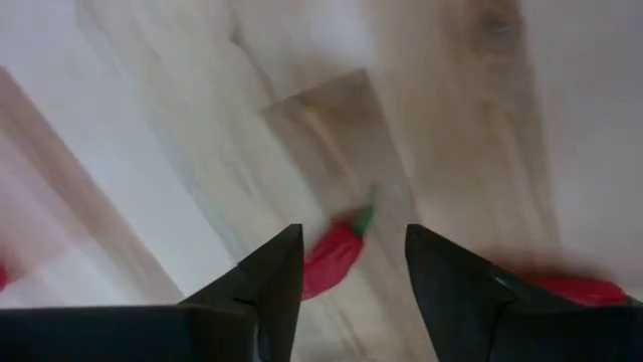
distance, fingertips to the small red chili at column 332, row 257	2.3 cm.
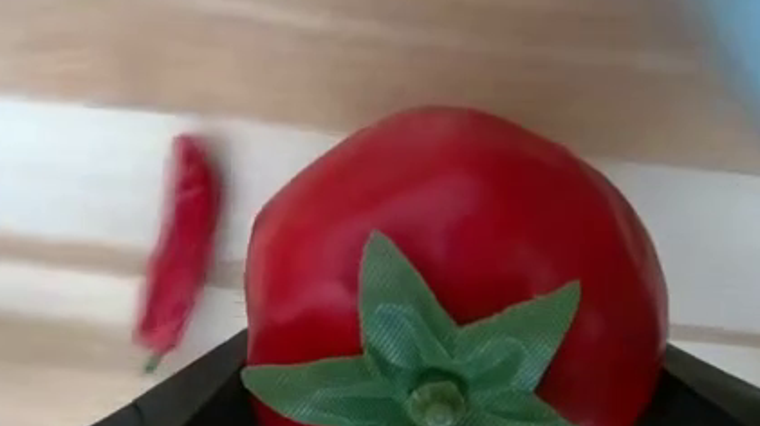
distance, fingertips to the red tomato	3.8 cm.
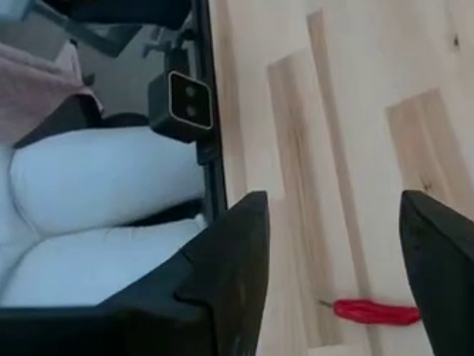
distance, fingertips to the red chili at column 378, row 312	17.9 cm.
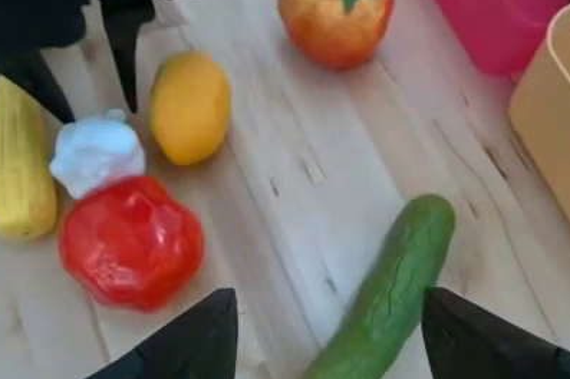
distance, fingertips to the green cucumber at column 381, row 307	16.4 cm.
